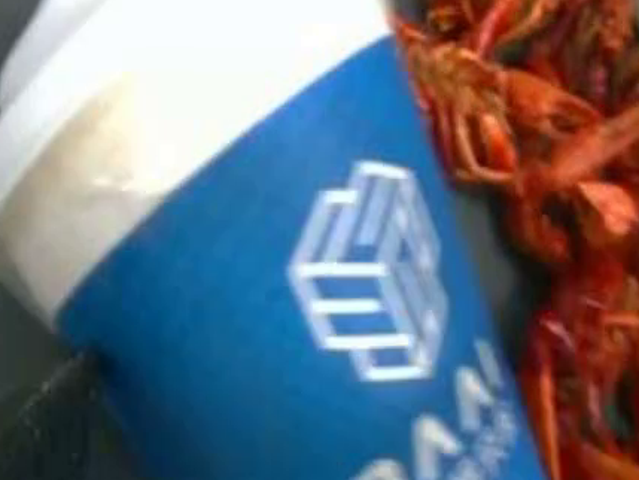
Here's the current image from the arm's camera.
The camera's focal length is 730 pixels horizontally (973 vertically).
Does the spot at pixel (265, 339) or the spot at pixel (468, 121) sit farther from the camera?
1. the spot at pixel (468, 121) 2. the spot at pixel (265, 339)
1. the spot at pixel (468, 121)
Quick one: depth of the spot at pixel (338, 237)?
1. 4.1 centimeters 2. 10.9 centimeters 3. 2.5 centimeters 4. 6.7 centimeters
2. 10.9 centimeters
Which is the far one, the spot at pixel (393, 185) or the spot at pixel (463, 139)?
1. the spot at pixel (393, 185) 2. the spot at pixel (463, 139)
2. the spot at pixel (463, 139)
Find the distance between the spot at pixel (462, 63) and the camera.
1. 33.1 centimeters 2. 22.7 centimeters 3. 15.6 centimeters
2. 22.7 centimeters
